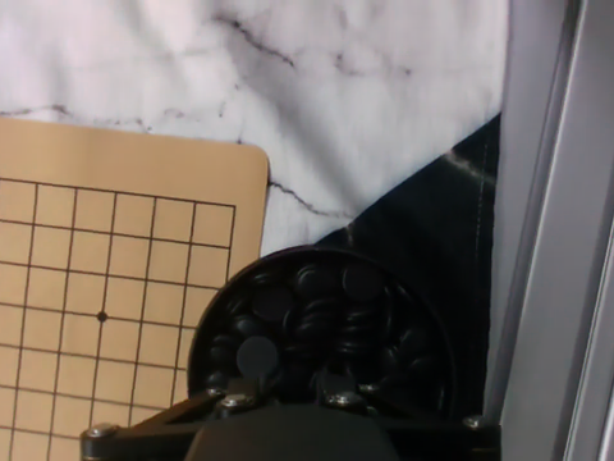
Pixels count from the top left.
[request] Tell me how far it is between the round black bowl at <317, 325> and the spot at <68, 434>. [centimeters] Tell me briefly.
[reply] roughly 16.5 centimetres
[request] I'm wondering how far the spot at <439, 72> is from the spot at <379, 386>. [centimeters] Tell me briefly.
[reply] They're about 16.9 centimetres apart.
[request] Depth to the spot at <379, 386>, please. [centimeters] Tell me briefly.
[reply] 28.4 centimetres from the camera.
